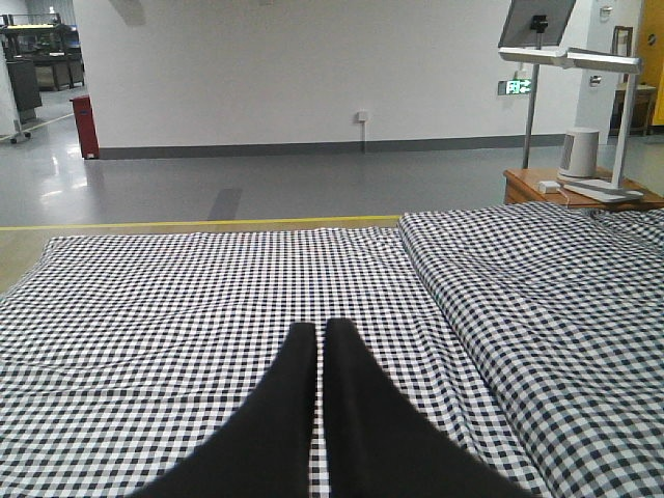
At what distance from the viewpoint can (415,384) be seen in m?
0.83

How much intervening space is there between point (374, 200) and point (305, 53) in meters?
1.69

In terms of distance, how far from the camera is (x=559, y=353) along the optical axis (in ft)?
2.57

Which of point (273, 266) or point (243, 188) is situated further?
point (243, 188)

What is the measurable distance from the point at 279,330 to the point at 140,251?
1.840 feet

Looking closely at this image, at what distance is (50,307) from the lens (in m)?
1.06

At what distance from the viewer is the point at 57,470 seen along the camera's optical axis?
0.67 metres

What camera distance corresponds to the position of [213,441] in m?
0.07

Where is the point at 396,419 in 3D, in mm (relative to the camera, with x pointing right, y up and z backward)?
(11, -29, -77)

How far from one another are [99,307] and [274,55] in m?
3.60

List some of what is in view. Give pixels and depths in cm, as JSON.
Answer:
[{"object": "sheet", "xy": [209, 301], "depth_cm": 109.4}]

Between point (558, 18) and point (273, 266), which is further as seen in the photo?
point (558, 18)

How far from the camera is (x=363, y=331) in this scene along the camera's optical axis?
0.98 metres

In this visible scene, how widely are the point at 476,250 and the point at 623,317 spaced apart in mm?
378

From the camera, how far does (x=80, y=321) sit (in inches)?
40.23

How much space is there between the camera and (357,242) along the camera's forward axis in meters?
1.39

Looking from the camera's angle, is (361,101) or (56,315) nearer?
(56,315)

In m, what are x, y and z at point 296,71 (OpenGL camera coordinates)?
(-0.199, 1.327, -4.353)
